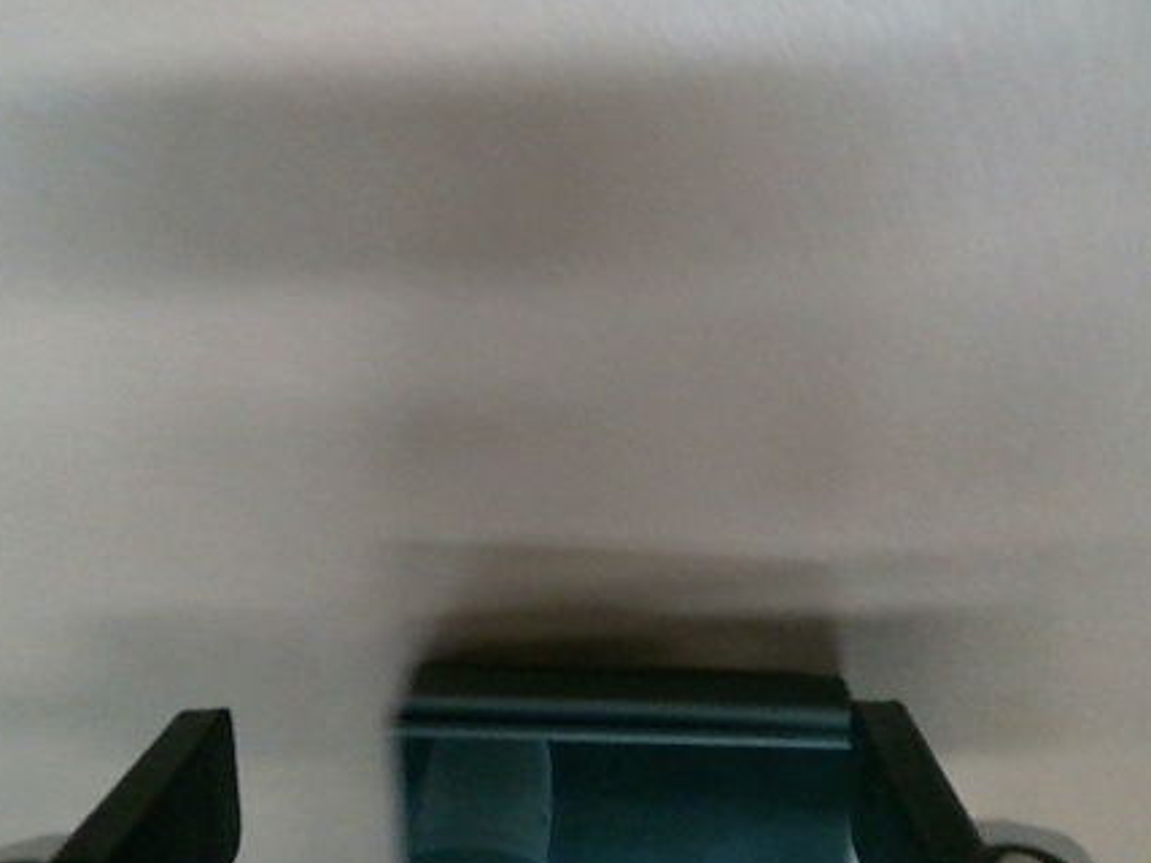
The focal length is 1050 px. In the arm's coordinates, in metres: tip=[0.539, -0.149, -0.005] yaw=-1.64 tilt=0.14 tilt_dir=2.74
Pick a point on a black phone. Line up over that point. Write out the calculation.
Black phone: at (661, 842)
Going straight down, the gripper lands at: (544, 723)
Offset right in the picture ≈ 0.018 m
Offset up in the picture ≈ -0.015 m
Picture right, in the arm's axes = (cos(yaw), sin(yaw)) = (cos(-1.64), sin(-1.64)) = (-0.069, -0.998)
Picture up, in the arm's axes = (-sin(yaw), cos(yaw)) = (0.998, -0.069)
Move = offset right × picture right + offset up × picture up = 0.018 × (-0.069, -0.998) + (-0.015) × (0.998, -0.069) = (-0.016, -0.017) m
Goal = tip + move = (0.539, -0.149) + (-0.016, -0.017) = (0.523, -0.166) m
Distance to move = √((-0.016)² + (-0.017)²) = 0.023 m
Lined up before the move (within 0.02 m)? 0.023 ≥ 0.02, so no
